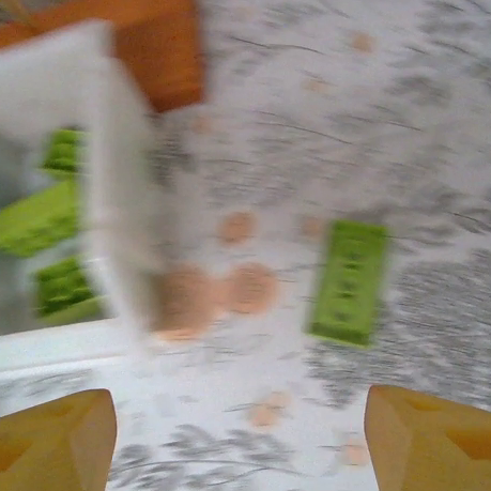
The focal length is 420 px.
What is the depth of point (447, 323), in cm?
20.8
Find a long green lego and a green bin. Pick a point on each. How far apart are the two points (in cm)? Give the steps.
Long green lego: pixel (351, 282), depth ≈ 21.6 cm
Green bin: pixel (37, 220), depth ≈ 25.2 cm
Offset across the image ≈ 18.3 cm
Depth offset = 25.2 − 21.6 = 3.6 cm
Distance = √(offset across the image² + depth offset²) = √(18.3² + 3.6²) = 18.7 cm
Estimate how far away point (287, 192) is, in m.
0.25
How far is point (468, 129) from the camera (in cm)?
23.6
